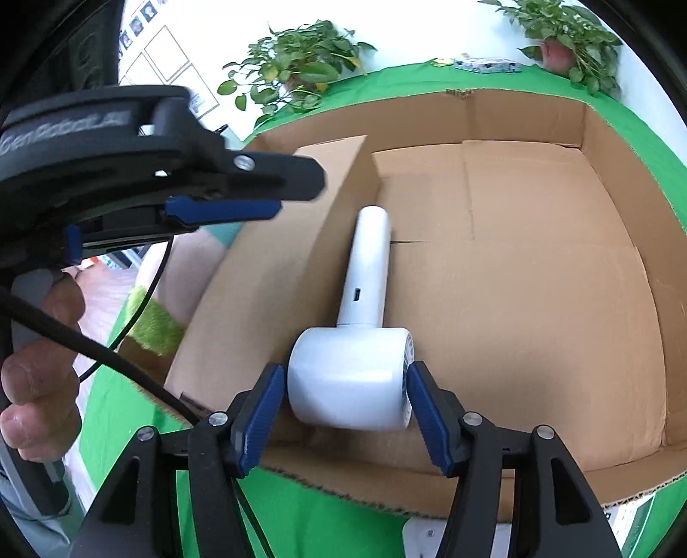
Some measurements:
### quick q: the point at <480, 496> under 4 in from the cam? Reply YES or NO.
YES

### What is the distance between the point at <480, 496> and the point at <285, 217>, measured point to point? Round it.
Close to 8 in.

### The point at <380, 253> — depth? Round it.
8 in, roughly.

### Please compare the point at <476, 115> and the point at <187, 270> and say which is nearer to the camera.
The point at <187, 270> is in front.

### Along the viewing direction, how far away is the point at <396, 359>? Round it.
About 5 in from the camera.

### I need to know: is the point at <285, 217> over 20 in from the camera? Reply YES or NO.
NO

### How far is it from the point at <476, 115> over to the point at <396, 359>? Round it.
They're about 13 in apart.

